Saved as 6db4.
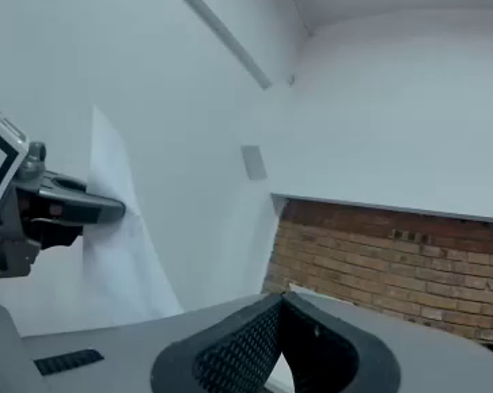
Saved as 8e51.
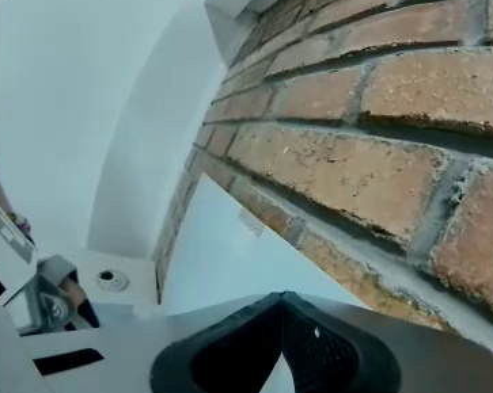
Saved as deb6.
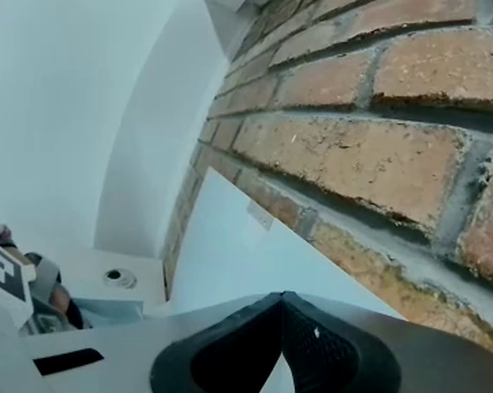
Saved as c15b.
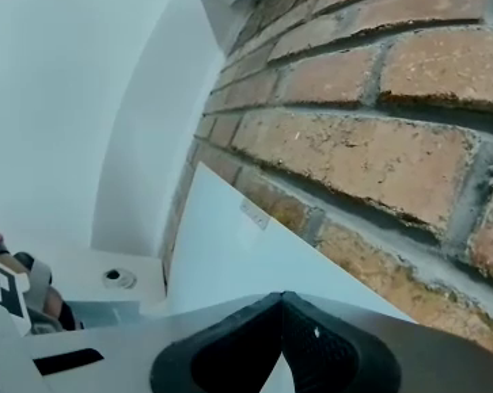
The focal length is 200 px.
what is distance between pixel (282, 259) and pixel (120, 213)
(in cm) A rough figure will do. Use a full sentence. Going straight from pixel (282, 259) to pixel (120, 213) covers 54 centimetres.
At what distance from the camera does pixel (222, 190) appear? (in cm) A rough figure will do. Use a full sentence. In this image, the depth of pixel (222, 190) is roughly 23 centimetres.
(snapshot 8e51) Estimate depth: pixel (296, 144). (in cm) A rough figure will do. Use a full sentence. The camera depth at pixel (296, 144) is 15 centimetres.
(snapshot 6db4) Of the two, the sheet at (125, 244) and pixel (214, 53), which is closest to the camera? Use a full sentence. Between the sheet at (125, 244) and pixel (214, 53), the one more in the foreground is the sheet at (125, 244).
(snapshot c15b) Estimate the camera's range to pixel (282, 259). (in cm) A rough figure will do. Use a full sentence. Judging by eye, pixel (282, 259) is 13 centimetres from the camera.
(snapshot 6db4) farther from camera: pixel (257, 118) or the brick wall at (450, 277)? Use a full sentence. Of pixel (257, 118) and the brick wall at (450, 277), the more remote from the camera is pixel (257, 118).
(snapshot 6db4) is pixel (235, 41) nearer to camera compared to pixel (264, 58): Yep
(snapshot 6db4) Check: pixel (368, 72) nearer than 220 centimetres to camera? Yep
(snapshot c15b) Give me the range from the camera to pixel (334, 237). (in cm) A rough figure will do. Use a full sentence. In camera coordinates, pixel (334, 237) has a depth of 10 centimetres.
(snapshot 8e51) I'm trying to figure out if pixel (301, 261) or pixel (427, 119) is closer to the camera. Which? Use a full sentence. For pixel (301, 261) versus pixel (427, 119), closer to the camera is pixel (427, 119).
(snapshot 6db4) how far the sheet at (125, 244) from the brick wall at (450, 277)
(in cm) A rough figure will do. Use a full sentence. Measured in 3D, the distance from the sheet at (125, 244) to the brick wall at (450, 277) is 118 centimetres.
